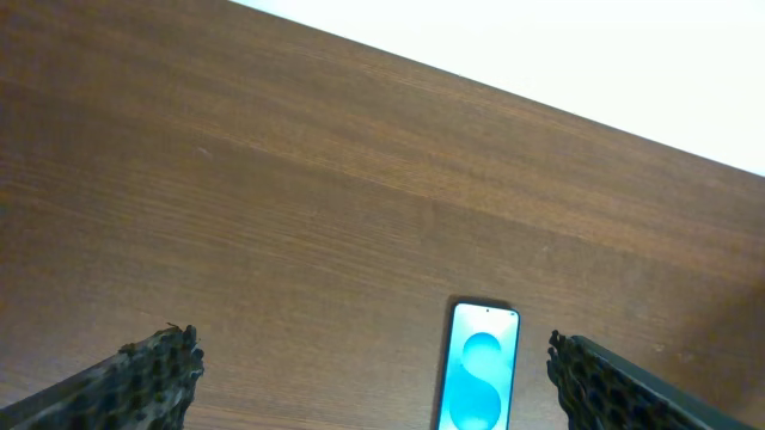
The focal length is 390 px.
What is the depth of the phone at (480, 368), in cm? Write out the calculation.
Physical span ≈ 7.7 cm
Endpoints: (443, 364), (513, 372)
Span in pixels = sqrt((513 - 443)^2 + (372 - 364)^2) = 70 px
Distance from the camera = focal length * physical span / span in pixels = 390 * 7.7 / 70 = 42.9 cm
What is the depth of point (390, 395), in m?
0.391
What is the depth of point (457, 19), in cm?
36.6
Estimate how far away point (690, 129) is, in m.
0.452
